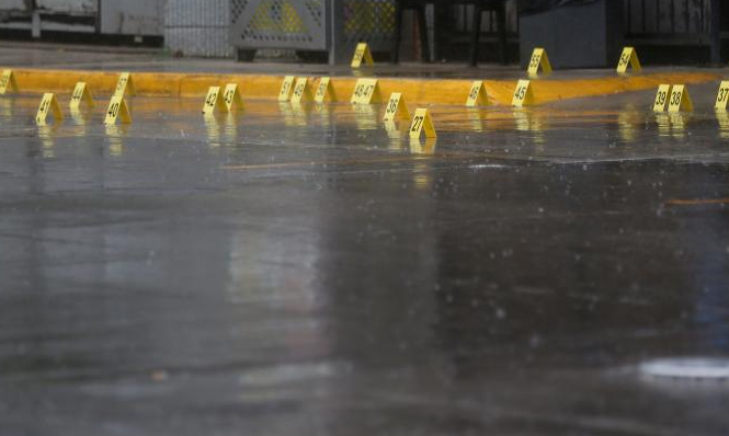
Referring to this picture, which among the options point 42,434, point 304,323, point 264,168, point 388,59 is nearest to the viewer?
point 42,434

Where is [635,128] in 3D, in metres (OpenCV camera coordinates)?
(1.93, -0.64, 15.56)

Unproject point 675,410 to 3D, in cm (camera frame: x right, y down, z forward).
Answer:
(82, 51, 576)

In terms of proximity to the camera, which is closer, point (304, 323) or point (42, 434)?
point (42, 434)

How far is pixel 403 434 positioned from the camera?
5.45 metres

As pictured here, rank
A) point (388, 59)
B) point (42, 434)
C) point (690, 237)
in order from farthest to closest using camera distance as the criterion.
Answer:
point (388, 59) → point (690, 237) → point (42, 434)

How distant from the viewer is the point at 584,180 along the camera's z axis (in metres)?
11.8

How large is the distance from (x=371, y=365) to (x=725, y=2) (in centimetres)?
1490

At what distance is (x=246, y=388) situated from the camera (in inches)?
239

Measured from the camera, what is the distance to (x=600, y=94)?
18.7 metres

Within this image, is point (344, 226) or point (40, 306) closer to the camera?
point (40, 306)

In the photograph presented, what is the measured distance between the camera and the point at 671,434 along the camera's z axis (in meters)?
5.46

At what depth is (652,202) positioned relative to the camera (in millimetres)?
10729

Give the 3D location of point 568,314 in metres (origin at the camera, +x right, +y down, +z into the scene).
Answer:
(0.68, 0.32, 7.33)

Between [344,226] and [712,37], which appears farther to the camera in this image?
[712,37]

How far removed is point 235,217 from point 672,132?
5.74 metres

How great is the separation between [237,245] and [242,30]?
13.8 meters

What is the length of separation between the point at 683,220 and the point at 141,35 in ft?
53.6

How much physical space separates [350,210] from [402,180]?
1.52 m

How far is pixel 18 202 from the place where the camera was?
431 inches

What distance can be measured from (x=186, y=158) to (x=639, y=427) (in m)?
8.14

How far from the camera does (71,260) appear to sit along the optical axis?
8719 mm

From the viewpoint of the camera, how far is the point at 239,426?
5558mm
